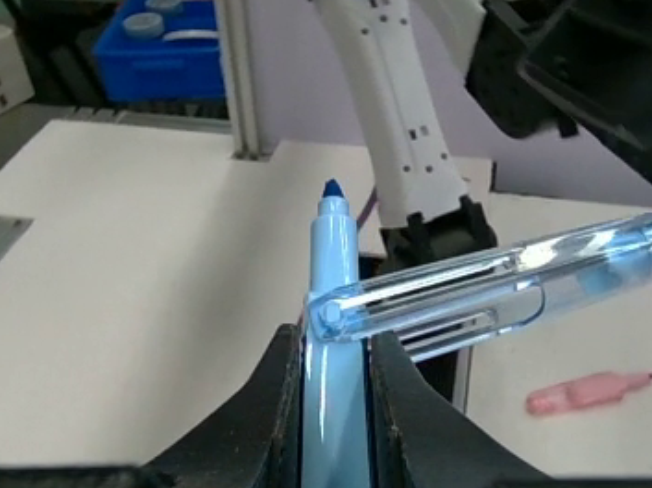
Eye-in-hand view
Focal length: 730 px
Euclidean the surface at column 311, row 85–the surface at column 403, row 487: 82.1 centimetres
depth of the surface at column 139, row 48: 111.3 centimetres
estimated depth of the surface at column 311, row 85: 86.7 centimetres
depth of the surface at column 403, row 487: 7.4 centimetres
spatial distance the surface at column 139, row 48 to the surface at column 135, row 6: 18.7 centimetres
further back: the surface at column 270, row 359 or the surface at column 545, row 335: The surface at column 545, row 335
